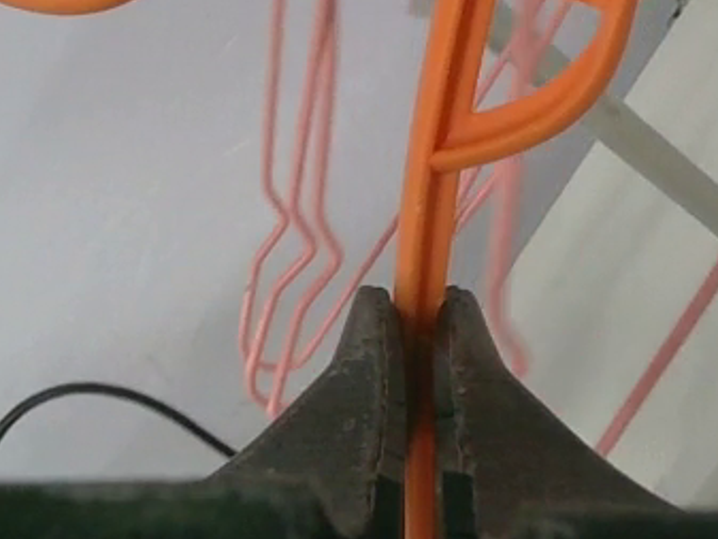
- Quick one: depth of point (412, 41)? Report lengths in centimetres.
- Around 87.4 centimetres.
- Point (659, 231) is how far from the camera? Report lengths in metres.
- Around 0.740 metres.
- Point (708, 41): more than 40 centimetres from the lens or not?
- Yes.
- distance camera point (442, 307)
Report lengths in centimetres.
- Around 12.8 centimetres.
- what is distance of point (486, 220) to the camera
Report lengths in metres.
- Around 0.953 metres.
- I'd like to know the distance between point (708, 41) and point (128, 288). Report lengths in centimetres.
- Around 57.8 centimetres.
